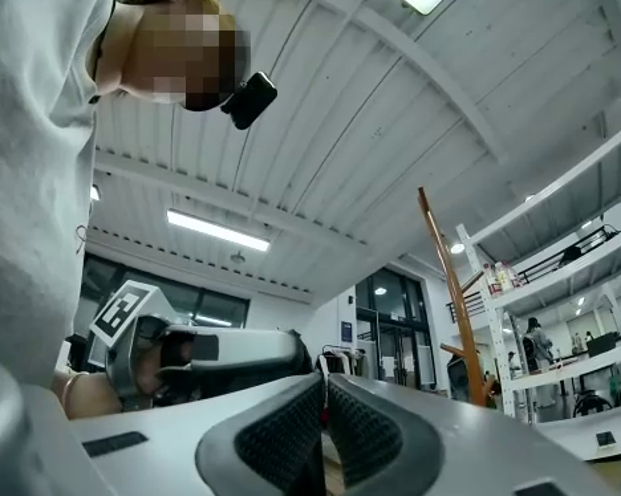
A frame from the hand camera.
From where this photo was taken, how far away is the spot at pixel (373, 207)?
The depth of the spot at pixel (373, 207) is 222.5 cm.
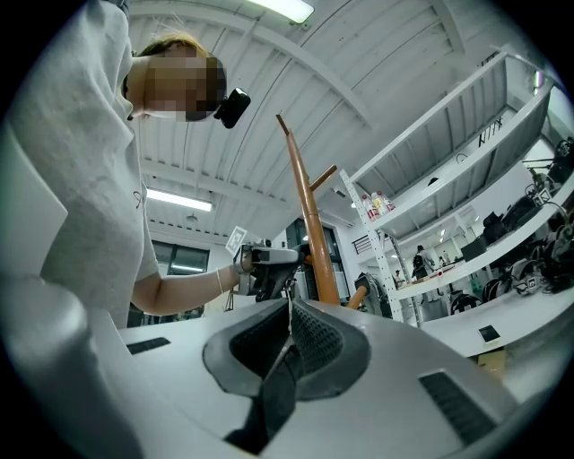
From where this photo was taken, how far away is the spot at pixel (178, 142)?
The depth of the spot at pixel (178, 142) is 130.1 cm.
